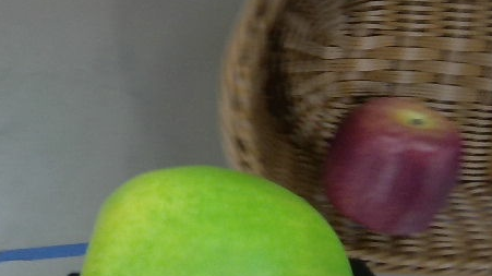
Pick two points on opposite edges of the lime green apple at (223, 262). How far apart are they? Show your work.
Actual size ≈ 7.0 cm
Edge pixels: (84, 262), (348, 262)
Apparent size = 348 - 84 = 264 px
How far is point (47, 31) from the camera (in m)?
0.333
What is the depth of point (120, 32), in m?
0.336
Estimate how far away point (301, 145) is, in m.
0.352
